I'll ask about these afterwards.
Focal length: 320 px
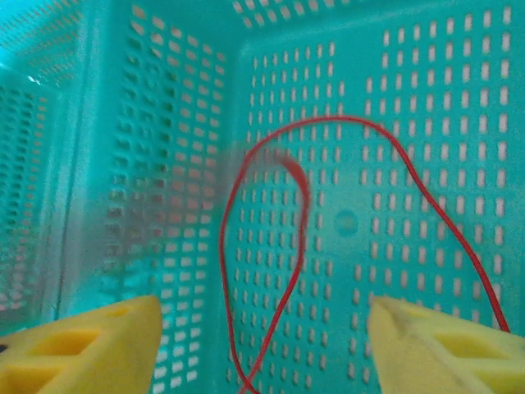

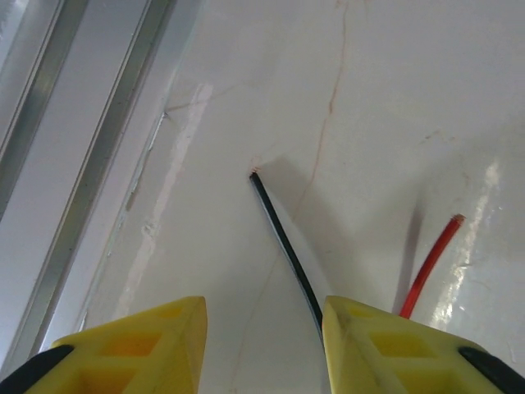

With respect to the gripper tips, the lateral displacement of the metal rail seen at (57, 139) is 0.07 m left.
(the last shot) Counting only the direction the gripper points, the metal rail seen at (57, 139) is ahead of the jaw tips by 0.04 m.
